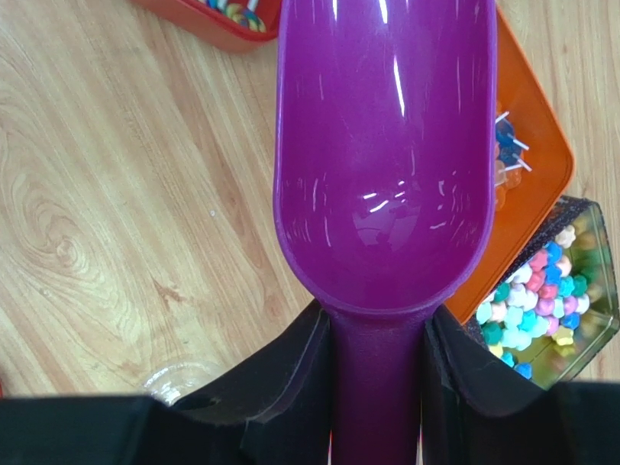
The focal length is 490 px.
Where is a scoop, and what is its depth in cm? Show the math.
Pixel: (385, 145)
Opposite edges: (279, 242), (483, 247)
Span in the image = √((483 − 279)² + (247 − 242)²) = 204 px
Physical span ≈ 4.9 cm
Depth = focal length × physical span ÷ span in the image = 490 × 4.9 ÷ 204 = 11.8 cm
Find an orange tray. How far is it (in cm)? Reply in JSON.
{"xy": [531, 198], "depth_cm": 43.3}
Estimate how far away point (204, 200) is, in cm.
31.7
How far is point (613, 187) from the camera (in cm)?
55.3
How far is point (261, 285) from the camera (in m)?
0.354
